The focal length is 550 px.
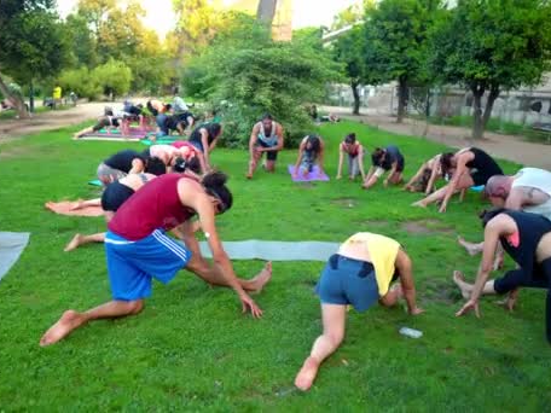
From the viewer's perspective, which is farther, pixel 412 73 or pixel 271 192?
pixel 412 73

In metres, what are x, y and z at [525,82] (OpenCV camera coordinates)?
(7.29, -3.63, 16.37)

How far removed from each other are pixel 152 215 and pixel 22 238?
123 inches

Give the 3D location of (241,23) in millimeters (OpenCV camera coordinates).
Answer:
(-1105, -5851, 17485)

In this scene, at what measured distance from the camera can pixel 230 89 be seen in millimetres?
15350

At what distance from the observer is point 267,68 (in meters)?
15.5

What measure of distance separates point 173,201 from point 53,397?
1.47m

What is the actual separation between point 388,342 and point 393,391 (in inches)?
25.7

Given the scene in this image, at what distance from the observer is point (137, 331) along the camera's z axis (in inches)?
158

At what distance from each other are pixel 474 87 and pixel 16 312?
662 inches

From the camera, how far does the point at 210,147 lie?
1045cm

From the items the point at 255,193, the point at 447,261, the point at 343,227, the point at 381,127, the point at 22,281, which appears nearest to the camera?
the point at 22,281

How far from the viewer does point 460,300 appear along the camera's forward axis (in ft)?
16.1

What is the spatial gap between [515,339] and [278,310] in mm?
1796

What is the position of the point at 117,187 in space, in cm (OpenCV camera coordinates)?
(-155, -18, 533)

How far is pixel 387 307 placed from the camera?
15.1 feet

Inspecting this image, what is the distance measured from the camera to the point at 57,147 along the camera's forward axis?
14677mm

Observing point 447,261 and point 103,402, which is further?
point 447,261

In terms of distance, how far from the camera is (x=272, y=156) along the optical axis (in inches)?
459

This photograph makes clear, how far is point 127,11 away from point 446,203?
4879 cm

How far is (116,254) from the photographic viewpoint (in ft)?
12.9

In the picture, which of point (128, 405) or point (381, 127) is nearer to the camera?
point (128, 405)

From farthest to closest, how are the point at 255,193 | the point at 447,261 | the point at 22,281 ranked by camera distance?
the point at 255,193, the point at 447,261, the point at 22,281
